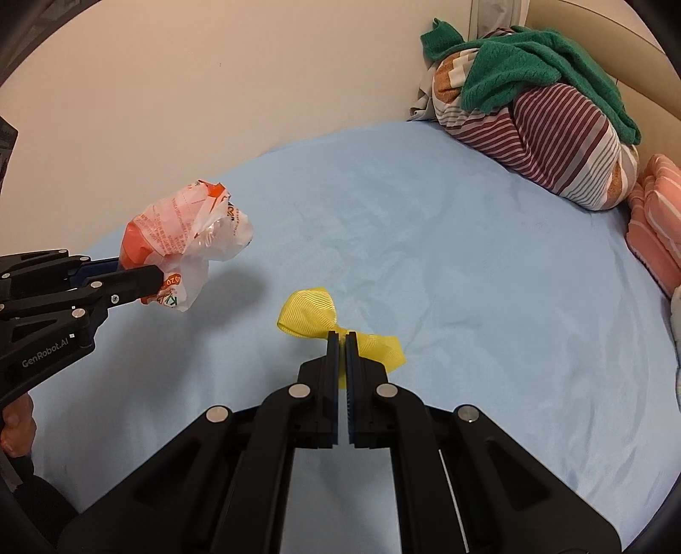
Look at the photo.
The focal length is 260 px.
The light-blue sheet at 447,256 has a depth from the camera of 28 centimetres.
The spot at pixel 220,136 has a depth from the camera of 42 centimetres.
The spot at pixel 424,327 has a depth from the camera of 22 centimetres.
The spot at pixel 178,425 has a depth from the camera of 17 centimetres.
